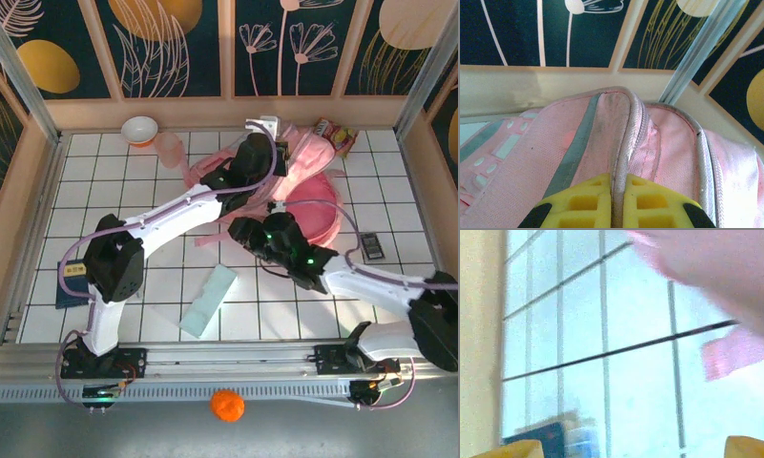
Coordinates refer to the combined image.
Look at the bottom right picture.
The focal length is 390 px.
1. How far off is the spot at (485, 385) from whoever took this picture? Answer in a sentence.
The spot at (485, 385) appears at a camera distance of 70.5 centimeters.
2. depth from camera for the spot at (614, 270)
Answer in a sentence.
The camera's distance to the spot at (614, 270) comes out to 38.4 centimeters.
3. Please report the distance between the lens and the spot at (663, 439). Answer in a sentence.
The spot at (663, 439) appears at a camera distance of 30.9 centimeters.
